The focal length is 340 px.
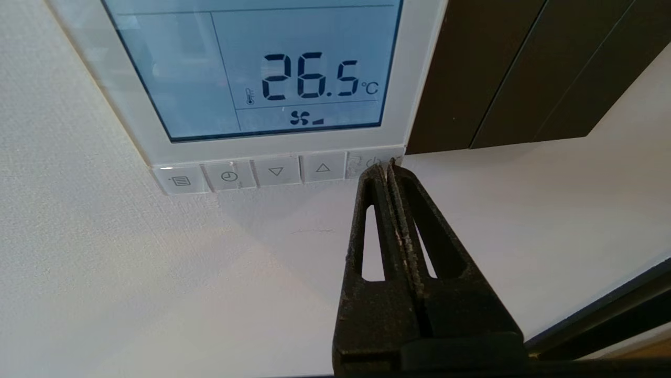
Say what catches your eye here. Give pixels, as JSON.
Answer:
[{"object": "power button", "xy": [369, 164]}, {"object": "control panel", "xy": [262, 94]}]

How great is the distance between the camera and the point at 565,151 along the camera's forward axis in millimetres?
161

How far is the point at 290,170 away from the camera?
0.112 metres

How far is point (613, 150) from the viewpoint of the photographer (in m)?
0.166

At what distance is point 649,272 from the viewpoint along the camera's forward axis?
34.1 centimetres

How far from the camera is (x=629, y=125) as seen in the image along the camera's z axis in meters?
0.153
